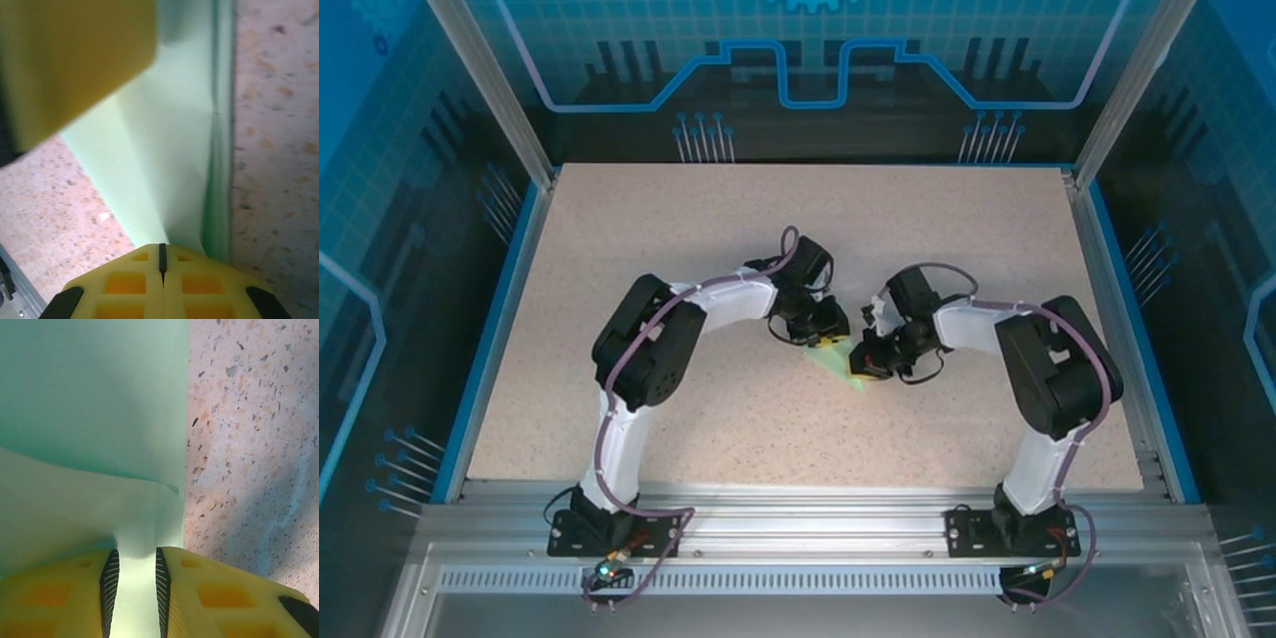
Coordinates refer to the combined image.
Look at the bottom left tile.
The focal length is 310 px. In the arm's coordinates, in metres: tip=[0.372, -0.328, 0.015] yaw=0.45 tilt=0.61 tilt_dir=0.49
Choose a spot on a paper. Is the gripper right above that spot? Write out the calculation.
Paper: pixel (34, 374)
Spot straight below the gripper: (128, 553)
Error right in the picture ~ -0.021 m
Error up in the picture ~ 0.058 m
Picture right, in the arm's axes = (cos(yaw), sin(yaw)) = (cos(0.45), sin(0.45)) = (0.900, 0.435)
Picture up, in the arm's axes = (-sin(yaw), cos(yaw)) = (-0.435, 0.900)
Move = error right * picture right + error up * picture up = -0.021 * (0.900, 0.435) + 0.058 * (-0.435, 0.900) = (-0.044, 0.043) m
New position = tip + move = (0.372, -0.328) + (-0.044, 0.043) = (0.328, -0.285) m
Length of the move = sqrt((-0.044)**2 + 0.043**2) = 0.062 m
Lined up (within 0.02 m)? 0.062 >= 0.02, so no
